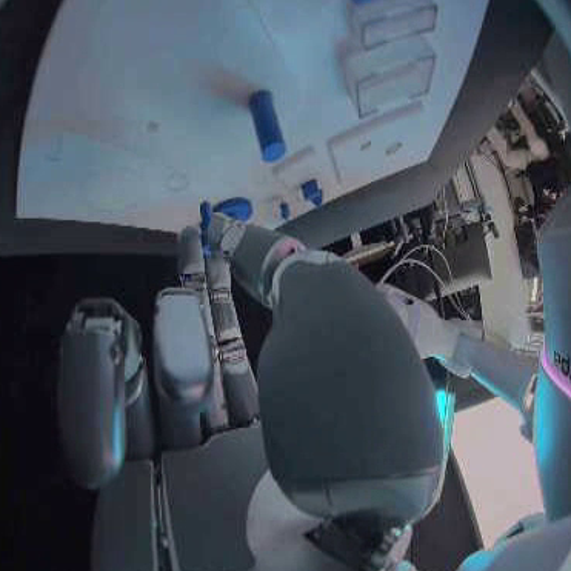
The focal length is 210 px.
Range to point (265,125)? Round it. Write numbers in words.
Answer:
eleven centimetres
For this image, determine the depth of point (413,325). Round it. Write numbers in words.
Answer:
thirty-four centimetres
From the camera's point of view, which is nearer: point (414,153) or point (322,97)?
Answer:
point (322,97)
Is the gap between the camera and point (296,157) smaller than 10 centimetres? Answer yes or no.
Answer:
no
